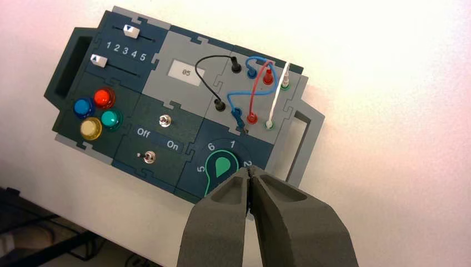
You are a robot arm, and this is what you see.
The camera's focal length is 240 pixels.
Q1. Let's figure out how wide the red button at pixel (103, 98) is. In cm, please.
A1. 2.8cm

